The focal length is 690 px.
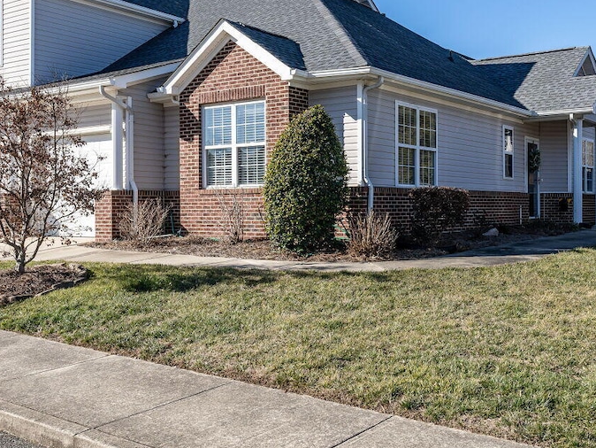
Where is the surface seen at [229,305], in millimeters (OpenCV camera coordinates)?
(-791, 947, 8235)

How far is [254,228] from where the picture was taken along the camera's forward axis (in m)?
13.9

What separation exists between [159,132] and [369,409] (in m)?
12.1

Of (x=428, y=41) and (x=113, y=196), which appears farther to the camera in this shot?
(x=428, y=41)

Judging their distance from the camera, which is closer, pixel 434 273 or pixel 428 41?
pixel 434 273

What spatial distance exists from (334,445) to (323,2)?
14.1 m

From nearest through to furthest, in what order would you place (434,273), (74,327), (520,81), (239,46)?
1. (74,327)
2. (434,273)
3. (239,46)
4. (520,81)

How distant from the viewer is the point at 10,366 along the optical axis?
6.53 m

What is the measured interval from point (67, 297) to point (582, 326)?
6.24 metres

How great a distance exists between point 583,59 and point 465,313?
1557cm

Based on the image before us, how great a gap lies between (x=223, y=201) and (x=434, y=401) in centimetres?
983

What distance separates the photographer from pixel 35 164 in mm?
10034

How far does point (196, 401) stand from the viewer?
5357 mm

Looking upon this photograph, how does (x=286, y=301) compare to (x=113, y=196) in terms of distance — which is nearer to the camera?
(x=286, y=301)

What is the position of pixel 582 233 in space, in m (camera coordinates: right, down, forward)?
(7.08, 0.24, 16.90)

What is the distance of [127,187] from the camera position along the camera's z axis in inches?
599

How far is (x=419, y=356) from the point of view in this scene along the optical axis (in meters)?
6.12

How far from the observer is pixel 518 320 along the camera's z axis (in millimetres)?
7266

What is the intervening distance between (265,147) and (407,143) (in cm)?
302

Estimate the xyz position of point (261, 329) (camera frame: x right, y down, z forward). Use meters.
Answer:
(-0.37, 1.08, 7.23)

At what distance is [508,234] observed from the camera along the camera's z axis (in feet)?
53.9

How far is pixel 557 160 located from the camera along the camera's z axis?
19775 mm

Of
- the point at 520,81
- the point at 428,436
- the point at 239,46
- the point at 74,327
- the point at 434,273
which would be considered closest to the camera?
the point at 428,436
